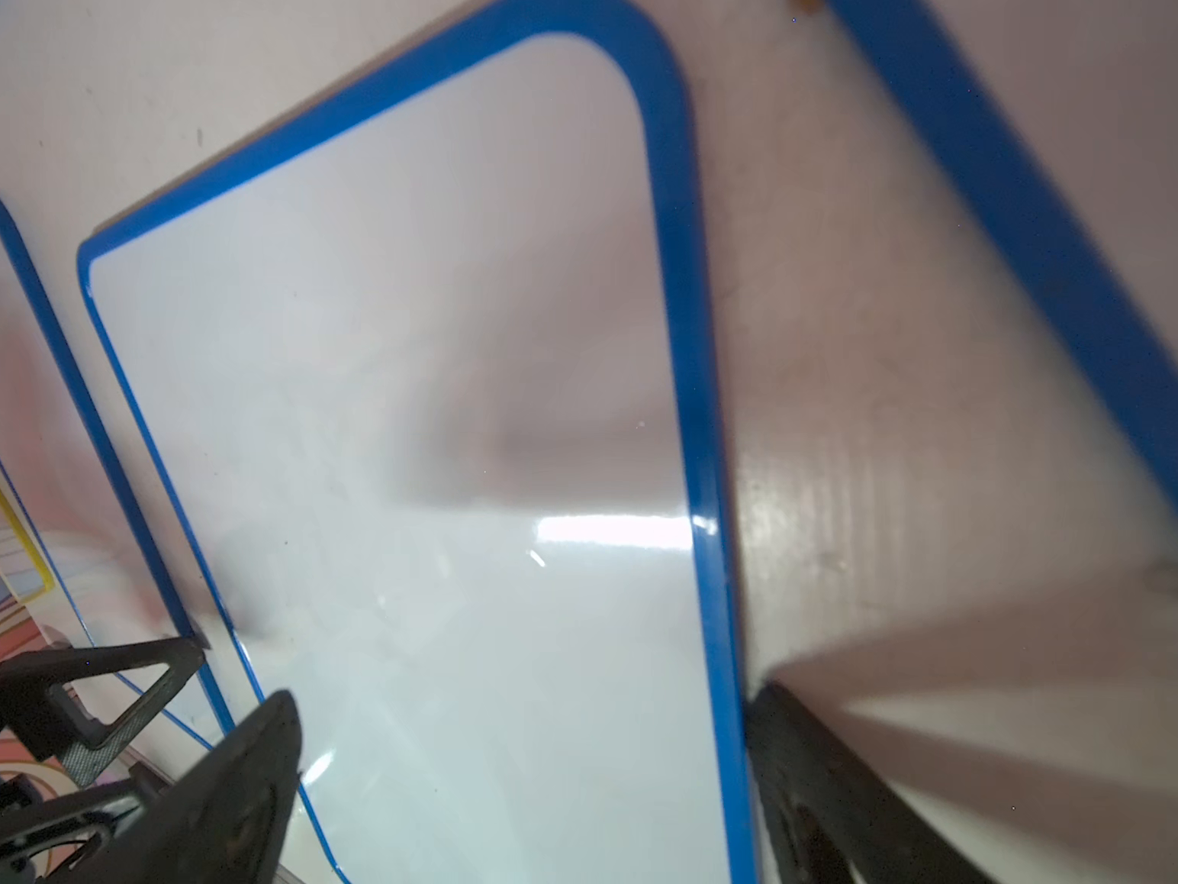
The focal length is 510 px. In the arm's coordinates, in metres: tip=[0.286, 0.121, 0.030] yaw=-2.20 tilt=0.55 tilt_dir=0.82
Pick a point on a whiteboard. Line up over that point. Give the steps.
Whiteboard: at (400, 316)
Going straight down, the gripper lands at: (595, 627)
Offset right in the image ≈ -0.049 m
Offset up in the image ≈ 0.061 m
Image right, in the arm's axes = (cos(yaw), sin(yaw)) = (cos(-2.20), sin(-2.20)) = (-0.589, -0.808)
Image up, in the arm's axes = (-sin(yaw), cos(yaw)) = (0.808, -0.589)
Move = offset right × image right + offset up × image up = -0.049 × (-0.589, -0.808) + 0.061 × (0.808, -0.589) = (0.078, 0.004) m
Goal = tip + move = (0.286, 0.121) + (0.078, 0.004) = (0.364, 0.125) m
Distance to move = √(0.078² + 0.004²) = 0.078 m
Lined up before the move (within 0.02 m)? 0.078 ≥ 0.02, so no
